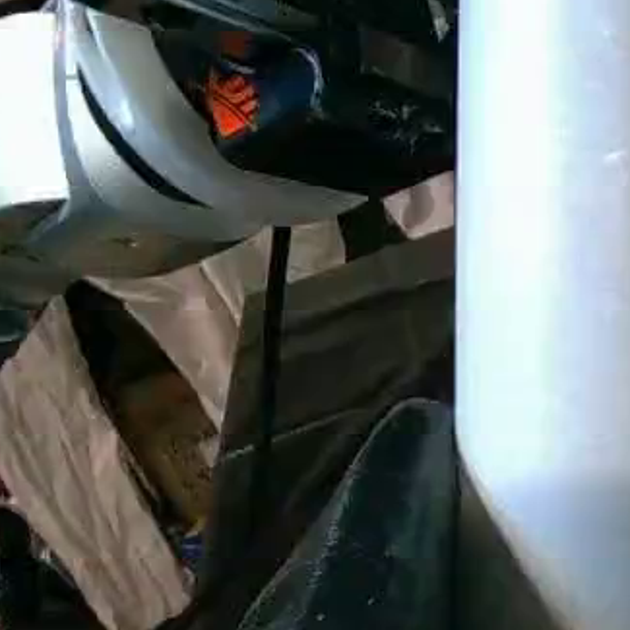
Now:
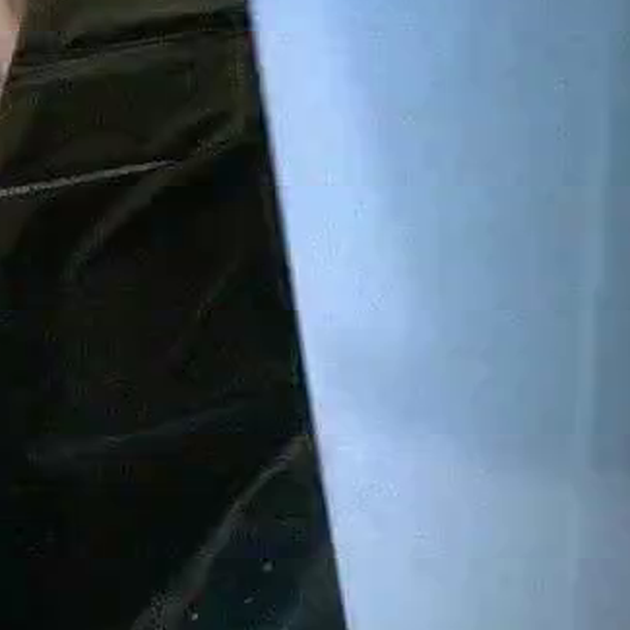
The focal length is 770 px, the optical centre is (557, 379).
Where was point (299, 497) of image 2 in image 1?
on the gripper
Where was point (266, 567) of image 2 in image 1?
on the gripper
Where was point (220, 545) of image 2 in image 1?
on the gripper
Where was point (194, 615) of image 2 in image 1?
on the gripper
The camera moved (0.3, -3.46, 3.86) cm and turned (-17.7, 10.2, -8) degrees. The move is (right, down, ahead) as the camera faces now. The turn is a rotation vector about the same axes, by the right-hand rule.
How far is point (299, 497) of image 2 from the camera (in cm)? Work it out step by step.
In image 1: it moves with the camera, so can't triangulate
Estimated depth ≈ 7.8 cm
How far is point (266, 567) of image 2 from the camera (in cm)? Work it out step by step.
In image 1: it moves with the camera, so can't triangulate
Estimated depth ≈ 7.0 cm
